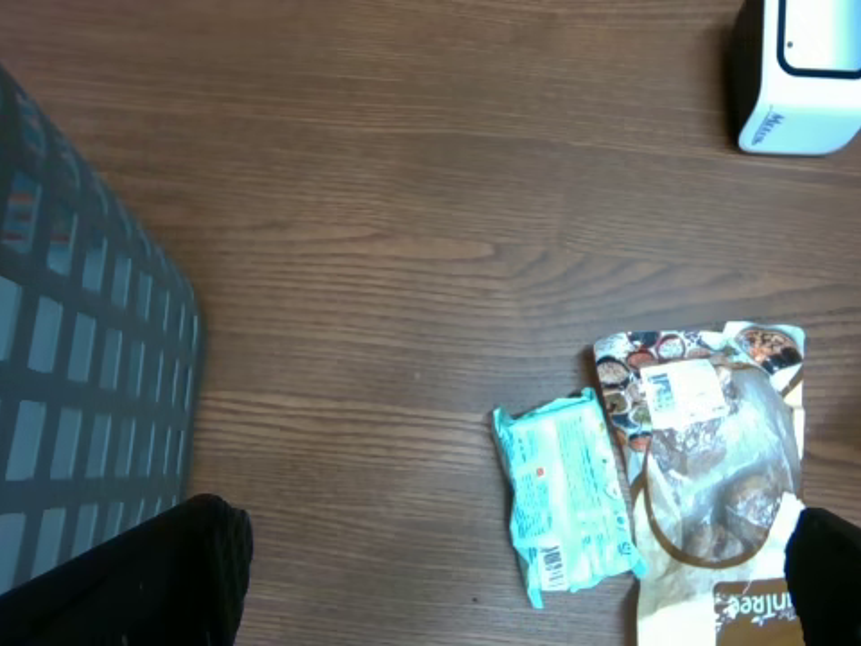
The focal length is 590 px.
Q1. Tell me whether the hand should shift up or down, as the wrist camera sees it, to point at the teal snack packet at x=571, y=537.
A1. down

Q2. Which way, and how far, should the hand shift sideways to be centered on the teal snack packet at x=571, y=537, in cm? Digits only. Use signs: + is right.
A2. +4

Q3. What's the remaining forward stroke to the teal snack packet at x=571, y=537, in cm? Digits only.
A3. 20

